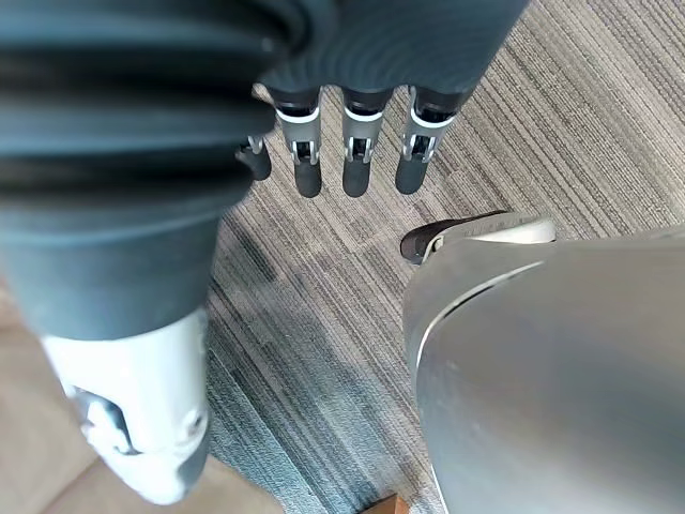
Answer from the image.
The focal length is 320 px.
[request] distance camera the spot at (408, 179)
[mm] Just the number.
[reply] 163
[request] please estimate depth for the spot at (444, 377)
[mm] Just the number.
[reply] 148
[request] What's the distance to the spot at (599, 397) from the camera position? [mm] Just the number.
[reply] 92
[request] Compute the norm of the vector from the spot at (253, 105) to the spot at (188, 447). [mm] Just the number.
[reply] 81
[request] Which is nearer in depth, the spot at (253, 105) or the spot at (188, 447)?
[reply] spot at (253, 105)
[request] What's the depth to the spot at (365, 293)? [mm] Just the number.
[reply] 602
